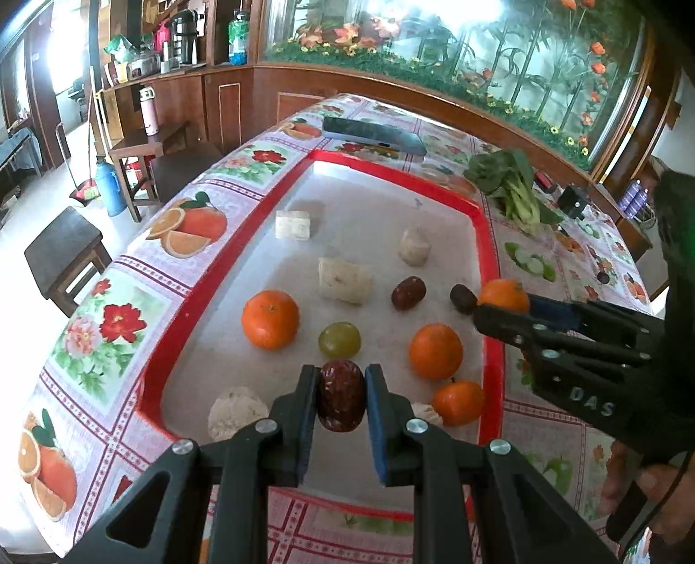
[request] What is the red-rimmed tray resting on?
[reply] A table with a patterned tablecloth
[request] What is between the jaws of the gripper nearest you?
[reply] A dark red, date-like fruit
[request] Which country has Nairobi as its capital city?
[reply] Nairobi is the capital of Kenya.
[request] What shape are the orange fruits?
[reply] Round
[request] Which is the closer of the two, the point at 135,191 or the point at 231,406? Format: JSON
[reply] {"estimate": "point at 231,406"}
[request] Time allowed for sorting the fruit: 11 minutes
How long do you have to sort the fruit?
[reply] You have 11 minutes to sort the fruit.
